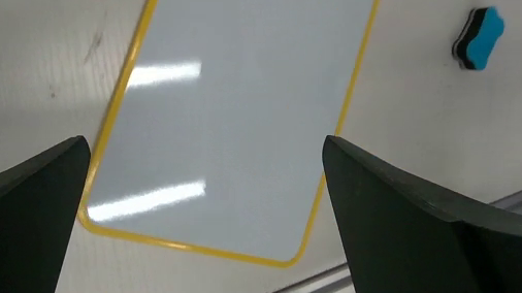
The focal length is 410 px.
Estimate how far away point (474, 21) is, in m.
0.456
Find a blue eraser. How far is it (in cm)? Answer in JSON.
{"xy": [482, 31], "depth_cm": 44.7}
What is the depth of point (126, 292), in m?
0.303
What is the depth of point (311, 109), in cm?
36.7
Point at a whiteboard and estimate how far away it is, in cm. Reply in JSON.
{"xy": [234, 87], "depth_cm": 33.0}
